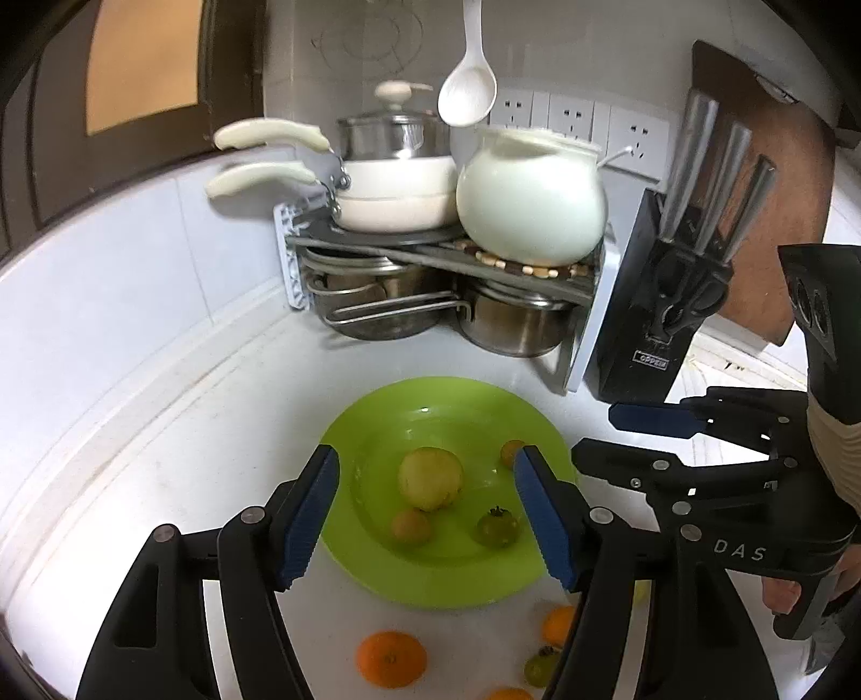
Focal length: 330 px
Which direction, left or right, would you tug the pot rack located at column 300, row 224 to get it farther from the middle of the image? left
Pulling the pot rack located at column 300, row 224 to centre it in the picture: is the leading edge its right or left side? right
